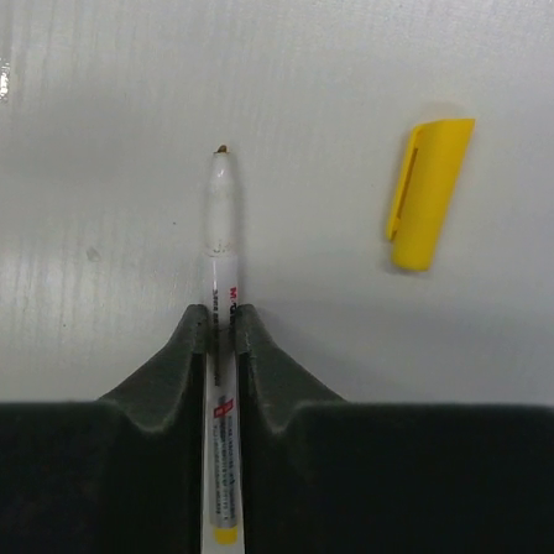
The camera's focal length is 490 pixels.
Working right-to-left across the frame, which of the pen seen at x=221, y=260 and the yellow cap seen at x=438, y=142 gets handled last, the yellow cap seen at x=438, y=142 or the pen seen at x=221, y=260?
A: the yellow cap
B: the pen

B

Suppose the yellow cap seen at x=438, y=142 is to be moved into the pen seen at x=221, y=260's column of the photo. Is the needed shift toward the right?
A: no
B: yes

A

